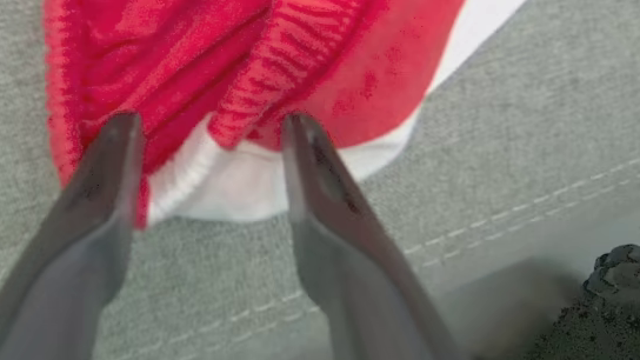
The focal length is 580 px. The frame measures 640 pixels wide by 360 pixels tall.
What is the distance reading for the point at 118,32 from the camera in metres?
0.104

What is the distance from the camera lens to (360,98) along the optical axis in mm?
115

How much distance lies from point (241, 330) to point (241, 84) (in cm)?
5.0

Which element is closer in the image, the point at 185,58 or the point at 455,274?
the point at 185,58

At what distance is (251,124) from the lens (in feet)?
0.360

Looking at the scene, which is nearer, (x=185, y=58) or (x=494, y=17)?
(x=185, y=58)

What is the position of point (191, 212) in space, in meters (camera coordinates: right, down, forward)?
(-0.026, 0.007, 0.114)

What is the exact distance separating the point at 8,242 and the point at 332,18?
0.071m

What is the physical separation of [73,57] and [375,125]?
0.062 metres

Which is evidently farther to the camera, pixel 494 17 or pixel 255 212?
pixel 494 17

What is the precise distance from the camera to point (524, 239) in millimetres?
150

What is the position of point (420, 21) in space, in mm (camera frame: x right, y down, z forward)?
(19, -30, 112)

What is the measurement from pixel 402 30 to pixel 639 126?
84 mm

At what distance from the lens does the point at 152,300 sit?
4.41 inches

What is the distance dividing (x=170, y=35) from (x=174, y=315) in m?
0.055

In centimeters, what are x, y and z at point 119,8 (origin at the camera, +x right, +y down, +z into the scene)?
(-3.8, -3.3, 10.4)

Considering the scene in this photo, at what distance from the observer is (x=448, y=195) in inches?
5.43

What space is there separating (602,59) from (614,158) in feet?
0.082

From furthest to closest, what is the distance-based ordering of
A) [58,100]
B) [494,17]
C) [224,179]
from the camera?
[494,17] → [224,179] → [58,100]

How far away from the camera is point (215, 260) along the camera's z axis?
11.6 cm

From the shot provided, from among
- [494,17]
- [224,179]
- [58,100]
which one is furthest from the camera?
[494,17]

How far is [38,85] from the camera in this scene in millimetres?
97

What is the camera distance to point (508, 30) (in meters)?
0.140
